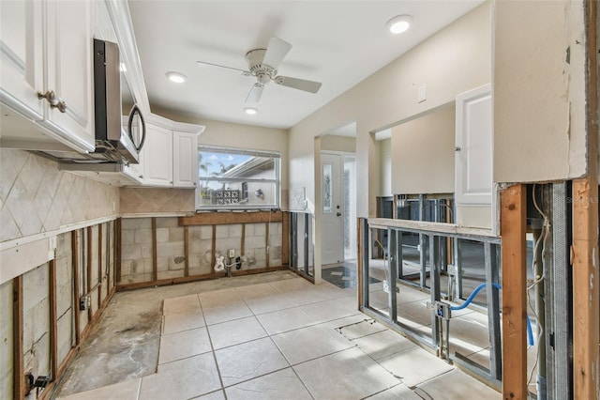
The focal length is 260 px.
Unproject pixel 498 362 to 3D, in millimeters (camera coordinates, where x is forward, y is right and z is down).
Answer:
(1714, 1314, 1078)

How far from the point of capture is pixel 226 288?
374cm

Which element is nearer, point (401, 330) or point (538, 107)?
point (538, 107)

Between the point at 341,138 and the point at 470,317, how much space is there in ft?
11.7

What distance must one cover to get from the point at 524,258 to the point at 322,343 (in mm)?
1814

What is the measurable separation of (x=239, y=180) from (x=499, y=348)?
3.86m

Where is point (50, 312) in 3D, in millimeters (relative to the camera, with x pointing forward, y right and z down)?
(1672, -1615, 724)

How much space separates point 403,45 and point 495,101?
5.47 feet

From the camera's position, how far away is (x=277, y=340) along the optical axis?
2.32 metres

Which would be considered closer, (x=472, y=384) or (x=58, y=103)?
(x=58, y=103)

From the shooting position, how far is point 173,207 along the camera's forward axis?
3.94 meters

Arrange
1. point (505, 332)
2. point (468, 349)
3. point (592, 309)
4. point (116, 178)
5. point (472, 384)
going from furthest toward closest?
point (116, 178)
point (468, 349)
point (472, 384)
point (505, 332)
point (592, 309)

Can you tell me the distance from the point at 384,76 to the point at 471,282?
318cm

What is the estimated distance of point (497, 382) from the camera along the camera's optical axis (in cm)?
169

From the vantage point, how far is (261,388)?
1.73 metres

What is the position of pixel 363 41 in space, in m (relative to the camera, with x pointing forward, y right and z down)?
(2.21, 0.54, -1.35)

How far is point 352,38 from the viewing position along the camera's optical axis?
2160 mm

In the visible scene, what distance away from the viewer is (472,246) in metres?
5.56

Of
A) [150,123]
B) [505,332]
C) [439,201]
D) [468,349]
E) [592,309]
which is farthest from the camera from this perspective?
[439,201]

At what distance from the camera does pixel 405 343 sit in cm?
227

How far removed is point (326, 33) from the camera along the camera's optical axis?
210 centimetres

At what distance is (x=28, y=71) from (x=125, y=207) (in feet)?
11.4

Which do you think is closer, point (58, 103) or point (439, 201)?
point (58, 103)
